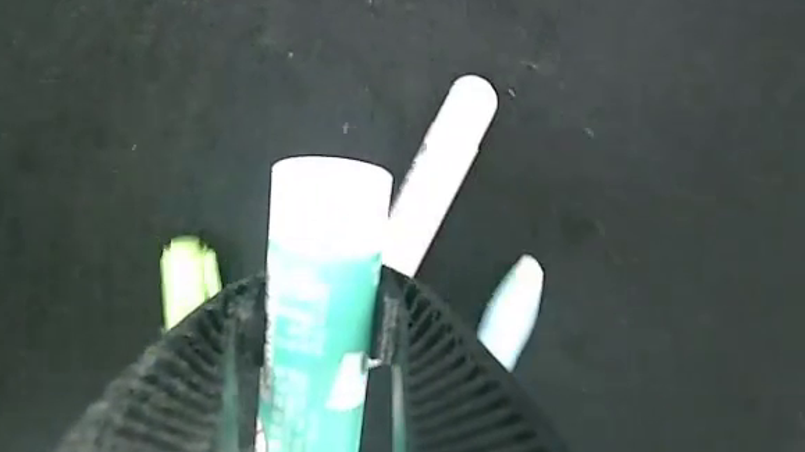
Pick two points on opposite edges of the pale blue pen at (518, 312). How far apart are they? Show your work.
Real size: about 1.5 cm
Edge pixels: (491, 299), (536, 321)
Size in the image = sqrt((536 - 491)^2 + (321 - 299)^2) = 50 px
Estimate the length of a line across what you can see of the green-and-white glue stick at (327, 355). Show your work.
Real size: about 2.0 cm
Edge pixels: (265, 352), (367, 358)
Size in the image = sqrt((367 - 265)^2 + (358 - 352)^2) = 102 px
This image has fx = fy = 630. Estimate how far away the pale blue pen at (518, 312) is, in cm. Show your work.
Depth = focal length * real size / size in the image = 630 * 1.5 / 50 = 18.9 cm
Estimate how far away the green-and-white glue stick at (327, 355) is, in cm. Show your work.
Depth = focal length * real size / size in the image = 630 * 2.0 / 102 = 12.4 cm
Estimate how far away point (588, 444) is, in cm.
20.0
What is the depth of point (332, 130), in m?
0.173
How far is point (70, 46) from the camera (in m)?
0.164
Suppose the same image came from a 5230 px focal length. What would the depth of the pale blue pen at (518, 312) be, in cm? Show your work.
Depth = focal length * real size / size in the image = 5230 * 1.5 / 50 = 156.9 cm
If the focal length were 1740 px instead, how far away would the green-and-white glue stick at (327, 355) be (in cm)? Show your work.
Depth = focal length * real size / size in the image = 1740 * 2.0 / 102 = 34.1 cm
